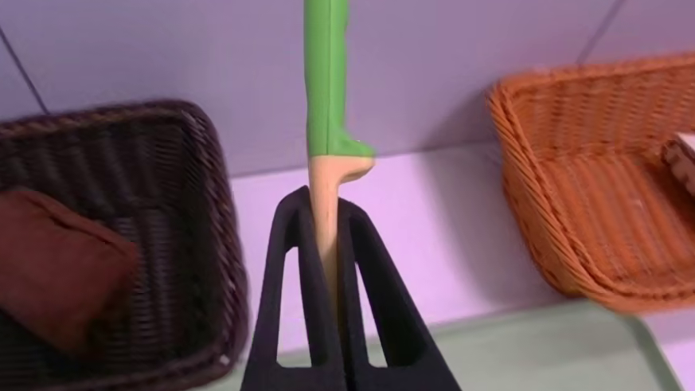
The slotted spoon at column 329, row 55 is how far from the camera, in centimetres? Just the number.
13
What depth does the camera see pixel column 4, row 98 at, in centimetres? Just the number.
31
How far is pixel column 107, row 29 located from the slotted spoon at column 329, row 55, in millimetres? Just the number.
228
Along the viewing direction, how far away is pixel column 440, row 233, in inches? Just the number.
17
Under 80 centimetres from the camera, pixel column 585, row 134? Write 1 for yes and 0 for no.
1
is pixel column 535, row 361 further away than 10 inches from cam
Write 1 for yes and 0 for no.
1
